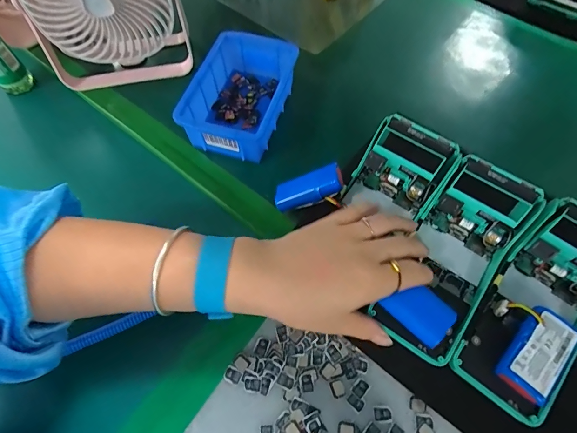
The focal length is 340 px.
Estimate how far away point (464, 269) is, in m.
0.268
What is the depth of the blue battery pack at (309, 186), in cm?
33.6
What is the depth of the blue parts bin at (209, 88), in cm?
39.4
